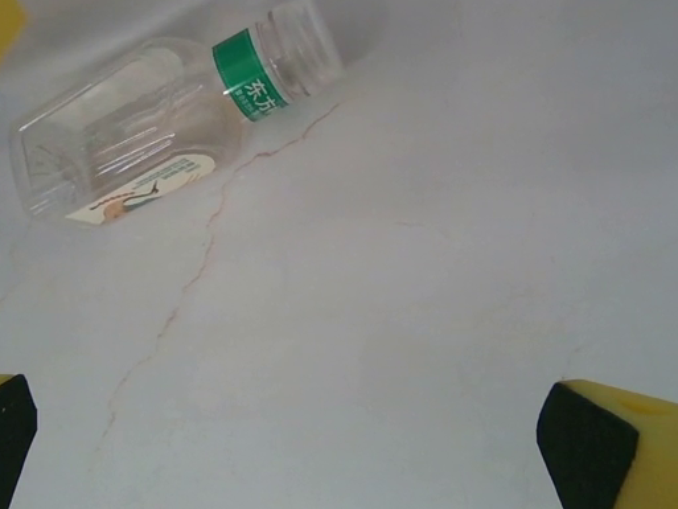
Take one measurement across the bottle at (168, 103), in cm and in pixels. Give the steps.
Actual size ≈ 6.8 cm
Edges: (140, 46), (204, 175)
Size in the image = sqrt((204 - 140)^2 + (175 - 46)^2) = 144 px
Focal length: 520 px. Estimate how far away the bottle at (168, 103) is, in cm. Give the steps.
Depth = focal length * actual size / size in the image = 520 * 6.8 / 144 = 24.6 cm
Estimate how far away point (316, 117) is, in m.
0.256
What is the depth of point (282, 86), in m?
0.230
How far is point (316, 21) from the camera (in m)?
0.211
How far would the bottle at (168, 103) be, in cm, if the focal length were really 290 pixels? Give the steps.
Depth = focal length * actual size / size in the image = 290 * 6.8 / 144 = 13.7 cm
